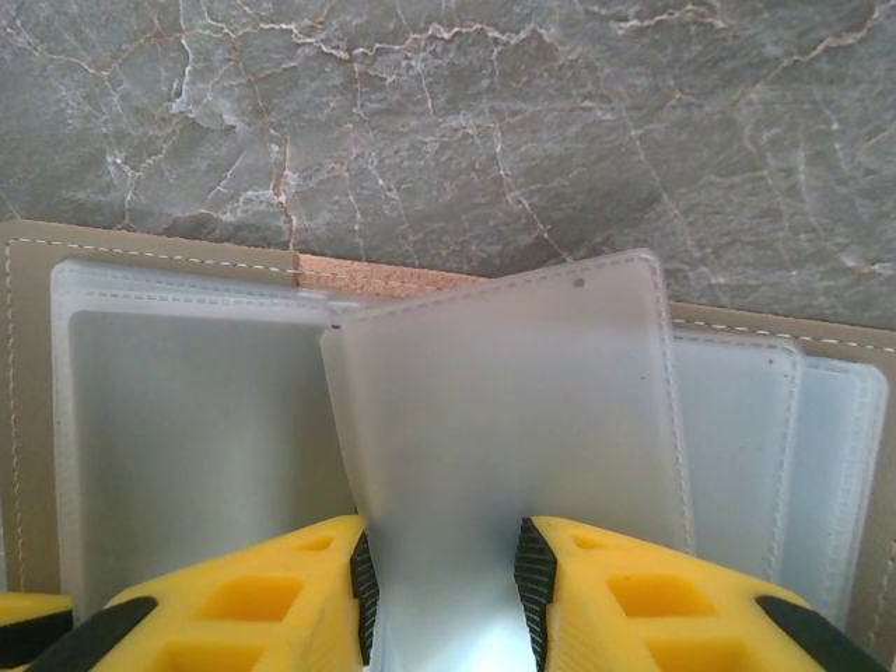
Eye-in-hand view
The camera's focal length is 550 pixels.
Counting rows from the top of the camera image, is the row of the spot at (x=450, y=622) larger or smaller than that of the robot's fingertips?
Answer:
The row number is larger for the spot at (x=450, y=622).
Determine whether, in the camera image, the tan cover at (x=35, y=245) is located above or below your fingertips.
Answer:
In the camera image, the tan cover at (x=35, y=245) is above the fingertips.
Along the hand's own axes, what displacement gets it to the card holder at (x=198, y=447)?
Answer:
46 mm to the left, 12 mm up and 9 mm forward to reach the card holder at (x=198, y=447).
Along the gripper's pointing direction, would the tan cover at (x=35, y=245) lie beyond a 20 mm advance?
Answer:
Yes
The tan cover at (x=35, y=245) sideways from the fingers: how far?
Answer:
Maybe 83 mm to the left.
